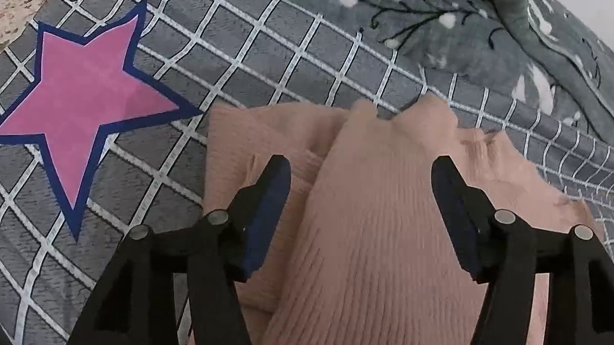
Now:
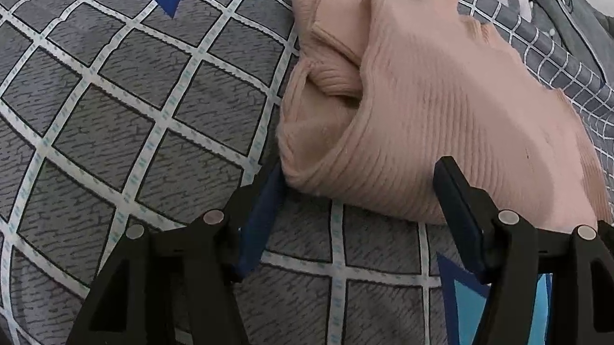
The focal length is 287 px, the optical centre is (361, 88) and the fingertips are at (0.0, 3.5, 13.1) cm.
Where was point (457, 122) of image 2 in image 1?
out of view
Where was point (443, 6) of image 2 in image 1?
[435, 137]
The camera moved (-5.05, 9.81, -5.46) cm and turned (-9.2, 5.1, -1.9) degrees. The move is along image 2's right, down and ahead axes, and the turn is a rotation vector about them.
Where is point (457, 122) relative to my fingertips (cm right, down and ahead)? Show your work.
Match in image 1: out of view, so can't triangulate
Depth ≈ 13.6 cm
Right of the camera ≈ 4.7 cm
Down from the camera ≈ 1.7 cm
From the fingertips = (right, down, depth) - fingertips = (4.7, 1.7, 13.6) - (0.0, 3.5, 13.1) = (4.7, -1.8, 0.5) cm
Between the fingers? maybe
